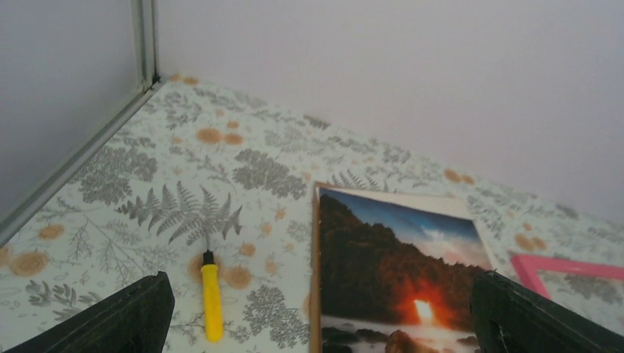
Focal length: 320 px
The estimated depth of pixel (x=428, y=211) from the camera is 22.3 inches.
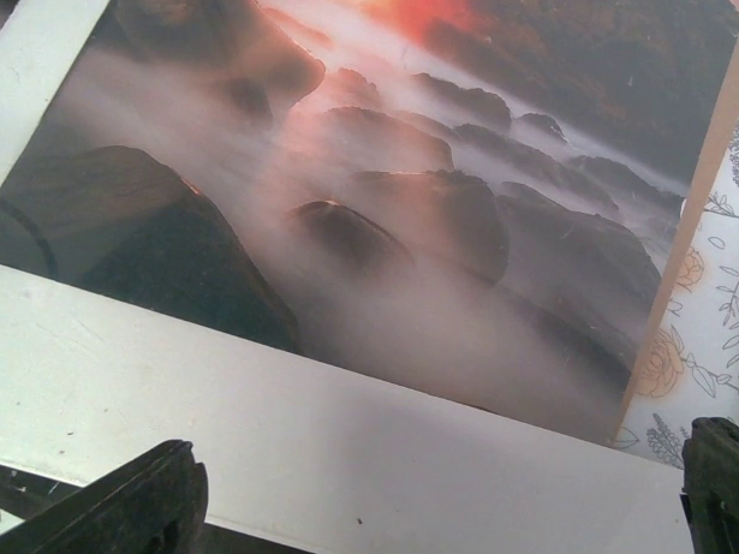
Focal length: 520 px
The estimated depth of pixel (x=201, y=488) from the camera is 4.0 inches.
